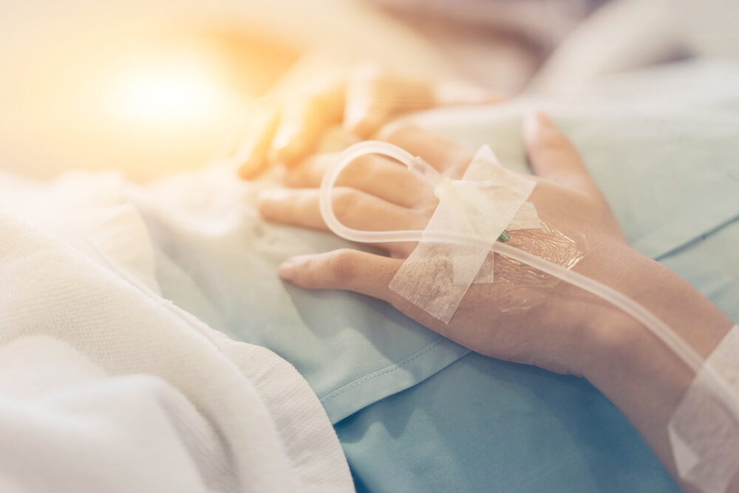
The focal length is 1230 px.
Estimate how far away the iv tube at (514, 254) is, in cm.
44.6
